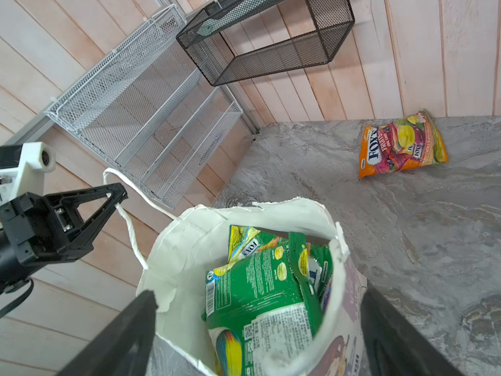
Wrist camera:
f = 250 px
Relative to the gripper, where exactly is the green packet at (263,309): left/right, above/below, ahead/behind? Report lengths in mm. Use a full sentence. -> For the jaws to reach the green packet at (263,309), they need to travel 9 mm right, 153 mm down and 100 mm forward.
